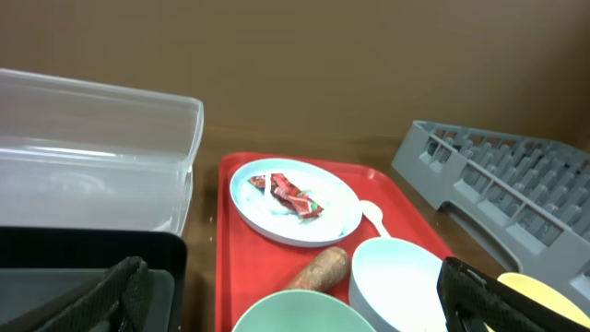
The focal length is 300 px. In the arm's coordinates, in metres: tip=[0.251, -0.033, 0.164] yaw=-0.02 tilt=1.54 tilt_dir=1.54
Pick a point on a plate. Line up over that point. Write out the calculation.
Plate: at (342, 218)
Going straight down, the gripper lands: below the picture
Error right in the picture ≈ 0.104 m
Error up in the picture ≈ 0.261 m
Picture right, in the arm's axes = (cos(yaw), sin(yaw)) = (cos(-0.02), sin(-0.02)) = (1.000, -0.020)
Picture up, in the arm's axes = (-sin(yaw), cos(yaw)) = (0.020, 1.000)
Move = error right × picture right + error up × picture up = 0.104 × (1.000, -0.020) + 0.261 × (0.020, 1.000) = (0.109, 0.259) m
Target = tip + move = (0.251, -0.033) + (0.109, 0.259) = (0.360, 0.226) m
Length of the move = √(0.109² + 0.259²) = 0.281 m
Lined up to begin with (within 0.02 m)? 0.281 ≥ 0.02, so no
